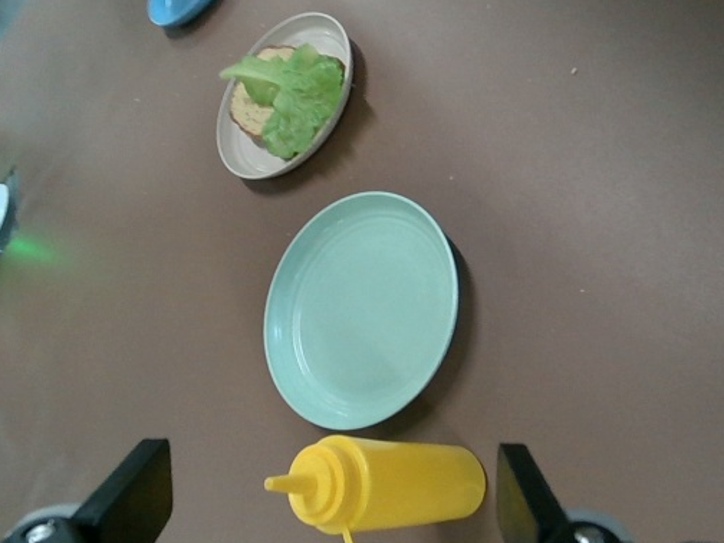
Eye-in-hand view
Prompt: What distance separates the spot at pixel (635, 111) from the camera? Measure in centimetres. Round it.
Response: About 38 centimetres.

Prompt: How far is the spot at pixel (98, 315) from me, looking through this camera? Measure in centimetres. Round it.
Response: About 76 centimetres.

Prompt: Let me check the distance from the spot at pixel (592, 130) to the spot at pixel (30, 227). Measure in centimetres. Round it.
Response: About 95 centimetres.

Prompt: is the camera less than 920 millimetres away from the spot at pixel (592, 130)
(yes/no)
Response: Yes.

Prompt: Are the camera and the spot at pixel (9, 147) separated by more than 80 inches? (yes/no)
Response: No.

